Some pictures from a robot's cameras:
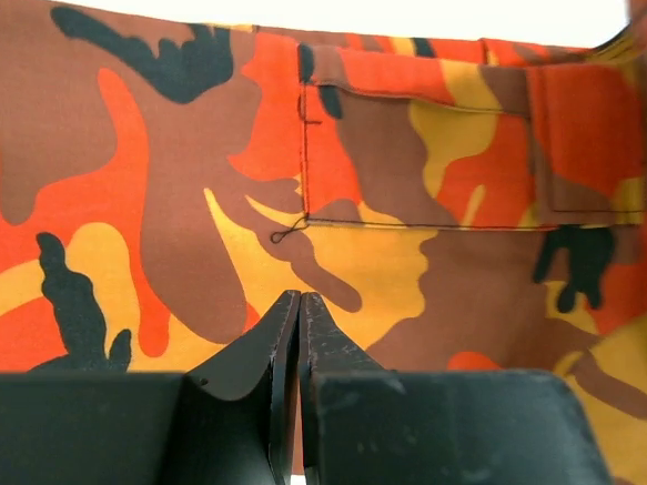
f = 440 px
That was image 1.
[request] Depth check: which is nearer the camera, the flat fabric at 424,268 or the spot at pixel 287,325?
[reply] The spot at pixel 287,325, I think.
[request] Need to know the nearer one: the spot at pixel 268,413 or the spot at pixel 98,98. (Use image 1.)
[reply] The spot at pixel 268,413 is in front.
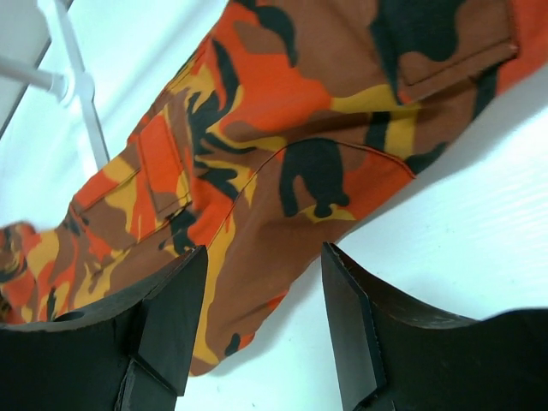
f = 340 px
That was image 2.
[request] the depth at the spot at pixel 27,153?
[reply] Depth: 0.633 meters.
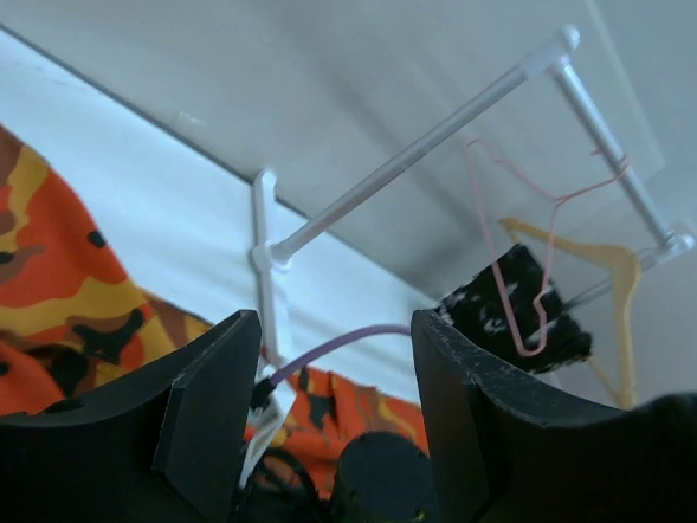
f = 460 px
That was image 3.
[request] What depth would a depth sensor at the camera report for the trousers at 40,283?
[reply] It's roughly 0.419 meters from the lens.
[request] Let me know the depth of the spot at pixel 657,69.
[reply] It's roughly 0.779 meters from the lens.
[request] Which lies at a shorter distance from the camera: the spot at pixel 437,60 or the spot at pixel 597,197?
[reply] Should be the spot at pixel 437,60.
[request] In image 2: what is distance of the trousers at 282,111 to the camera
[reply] Roughly 0.186 meters.
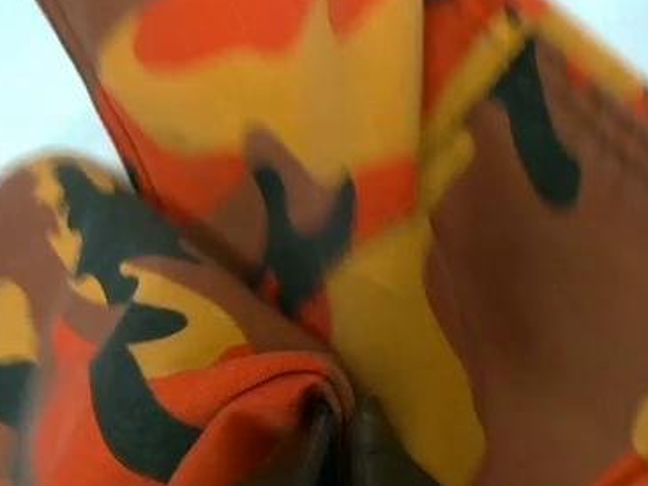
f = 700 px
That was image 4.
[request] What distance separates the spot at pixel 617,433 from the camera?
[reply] 0.159 meters from the camera.
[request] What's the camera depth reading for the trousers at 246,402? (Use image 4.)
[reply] Roughly 0.148 meters from the viewpoint.
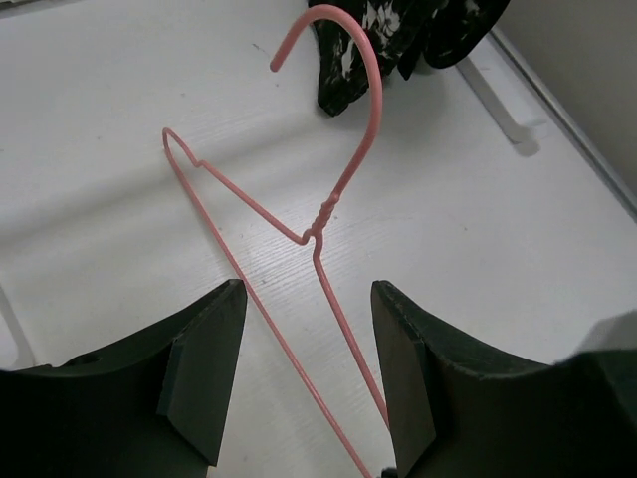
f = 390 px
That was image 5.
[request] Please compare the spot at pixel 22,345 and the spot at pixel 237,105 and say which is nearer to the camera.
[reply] the spot at pixel 22,345
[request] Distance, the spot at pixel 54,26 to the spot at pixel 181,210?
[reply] Estimated: 0.233 meters.
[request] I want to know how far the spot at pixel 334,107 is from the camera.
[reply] Around 0.366 meters.
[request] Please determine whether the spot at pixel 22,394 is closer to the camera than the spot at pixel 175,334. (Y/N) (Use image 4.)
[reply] N
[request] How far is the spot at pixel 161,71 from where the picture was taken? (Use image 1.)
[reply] The depth is 0.209 meters.
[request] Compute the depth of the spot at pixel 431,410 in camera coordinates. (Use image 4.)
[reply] The depth is 0.163 meters.
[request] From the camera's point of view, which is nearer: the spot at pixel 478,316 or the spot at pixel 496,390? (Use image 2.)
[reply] Closer: the spot at pixel 496,390
